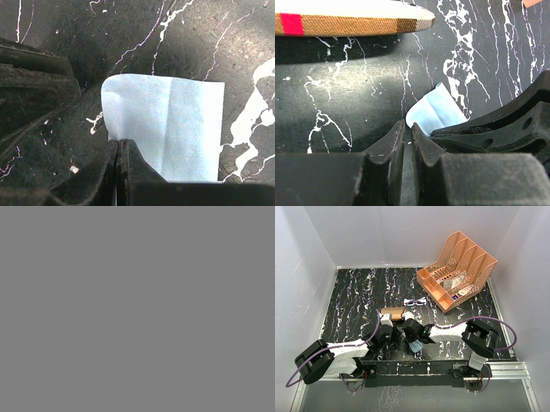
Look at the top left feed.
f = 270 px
depth of the light blue cloth near 174,118 14.5 centimetres
What's the depth to the surface at 35,5? 14.9 centimetres
Where along the depth axis is the surface at 229,155, counting from the camera? 14.3 centimetres
Depth check: which is nearer the camera, the surface at 50,44 or the surface at 104,186? the surface at 104,186
What distance separates the surface at 24,117 from the camera? 10.7 centimetres
Length of the straight line joining the surface at 50,44 and the light blue cloth near 174,118? 8.1 centimetres
